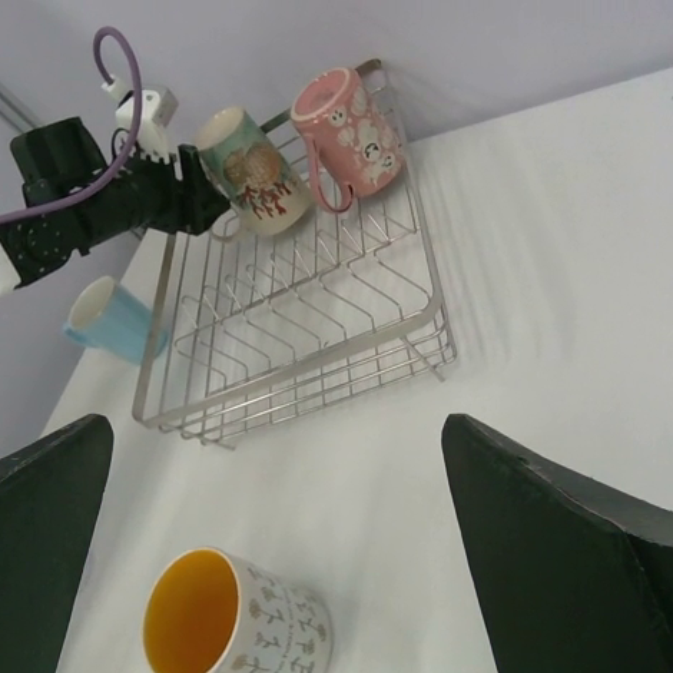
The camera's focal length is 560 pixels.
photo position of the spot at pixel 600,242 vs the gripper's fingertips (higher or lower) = higher
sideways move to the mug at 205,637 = 6 centimeters to the left
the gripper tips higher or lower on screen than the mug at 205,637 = higher
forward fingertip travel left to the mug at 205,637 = 2 centimeters
